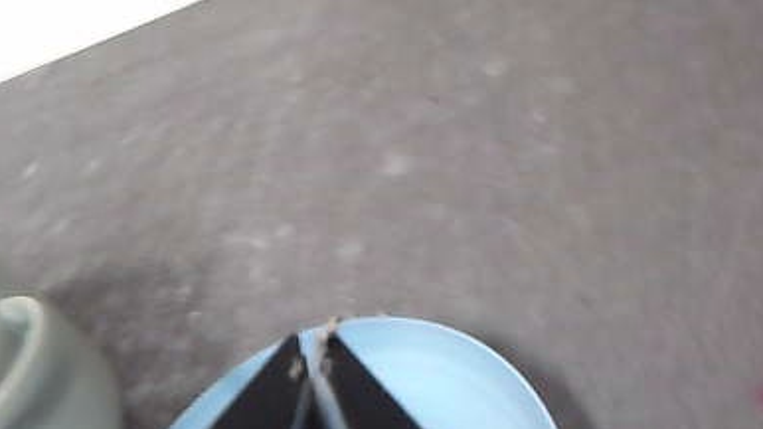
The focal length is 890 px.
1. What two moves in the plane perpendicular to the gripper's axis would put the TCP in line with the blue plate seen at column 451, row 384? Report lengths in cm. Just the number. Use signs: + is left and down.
(-5.8, 13.9)
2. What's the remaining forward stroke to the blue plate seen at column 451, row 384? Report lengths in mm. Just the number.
200
